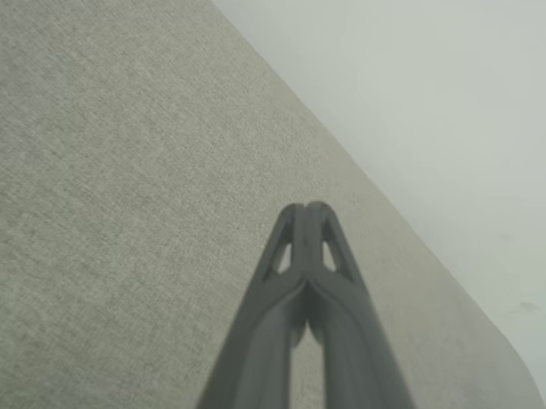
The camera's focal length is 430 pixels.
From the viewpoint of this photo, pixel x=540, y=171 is 26 inches away.
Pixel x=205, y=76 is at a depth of 13 inches.
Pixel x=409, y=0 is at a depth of 21 inches.
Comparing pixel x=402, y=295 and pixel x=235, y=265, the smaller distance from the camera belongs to pixel x=235, y=265.
